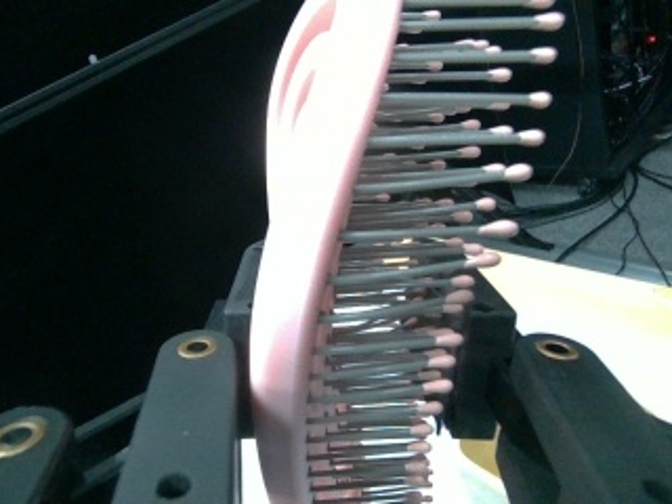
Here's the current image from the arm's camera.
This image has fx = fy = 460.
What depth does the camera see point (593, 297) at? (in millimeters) ~453 mm
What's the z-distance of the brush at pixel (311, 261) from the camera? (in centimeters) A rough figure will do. ~7 cm
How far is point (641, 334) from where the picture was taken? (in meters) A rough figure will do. ~0.39 m
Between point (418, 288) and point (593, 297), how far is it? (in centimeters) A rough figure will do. ~44 cm
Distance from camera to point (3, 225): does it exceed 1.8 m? no
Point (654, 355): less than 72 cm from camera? yes
